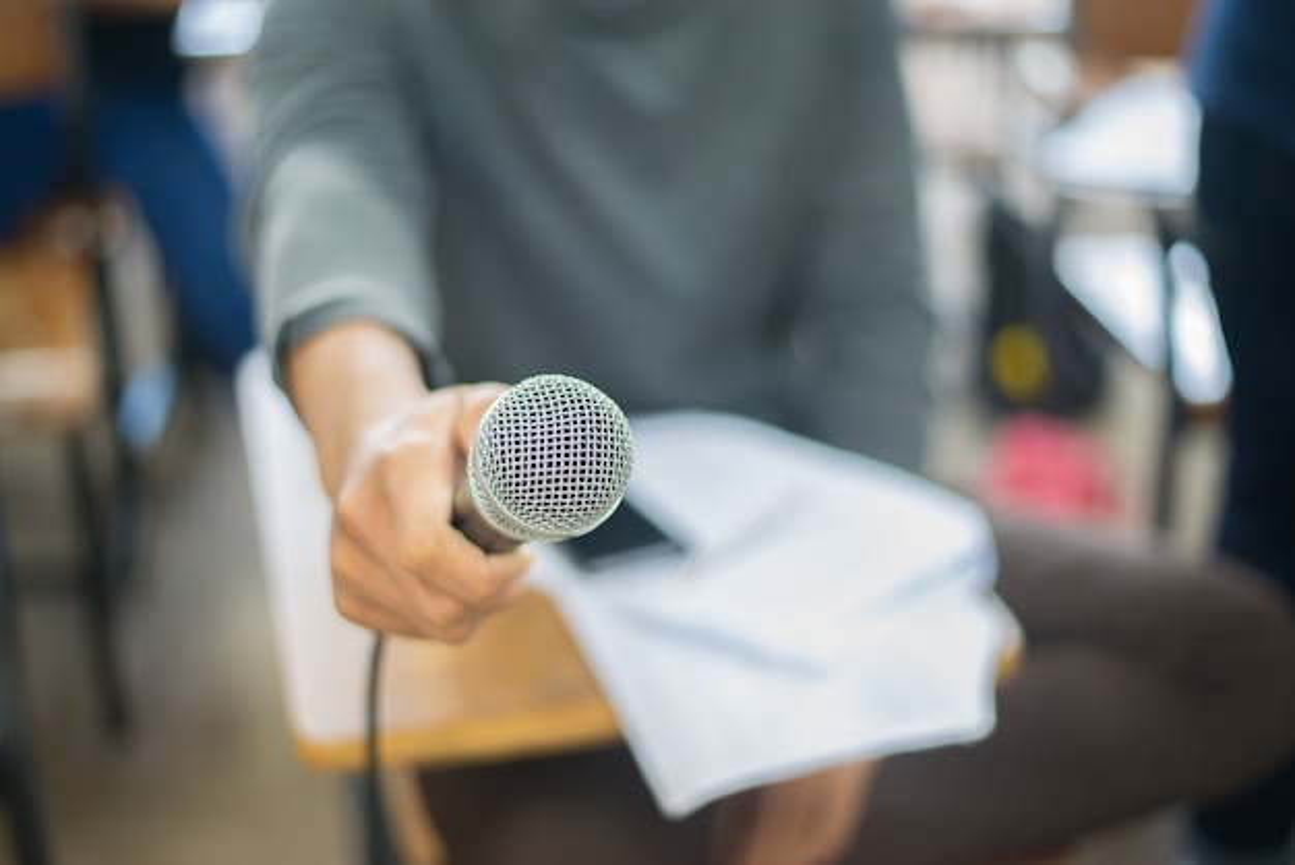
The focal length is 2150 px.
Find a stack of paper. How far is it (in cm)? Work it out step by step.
Location: (787, 611)
Opposite edges: (534, 578), (1010, 619)
Apparent span = √((1010 − 534)² + (619 − 578)²) = 478 px
Actual span ≈ 23.8 cm
Distance from the camera = focal length × actual span ÷ apparent span = 2150 × 23.8 ÷ 478 = 107.1 cm
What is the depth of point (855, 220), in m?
1.316
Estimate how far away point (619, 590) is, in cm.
109.4
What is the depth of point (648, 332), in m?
1.256
